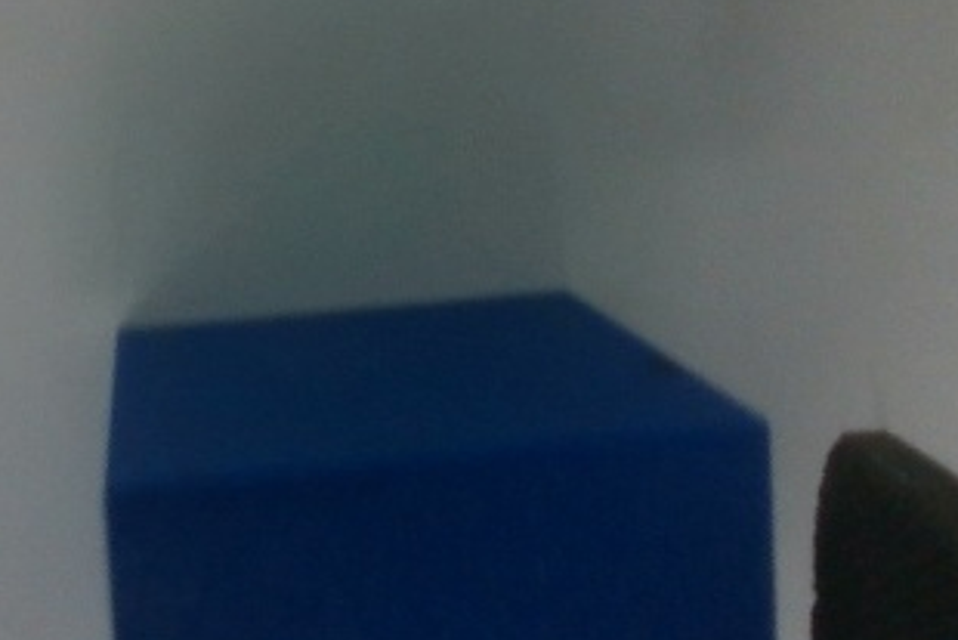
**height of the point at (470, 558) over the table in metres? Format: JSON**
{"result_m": 0.047}

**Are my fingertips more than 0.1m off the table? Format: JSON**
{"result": false}

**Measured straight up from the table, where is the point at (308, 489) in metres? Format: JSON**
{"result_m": 0.046}

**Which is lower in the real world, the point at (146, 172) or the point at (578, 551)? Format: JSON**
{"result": "point at (146, 172)"}

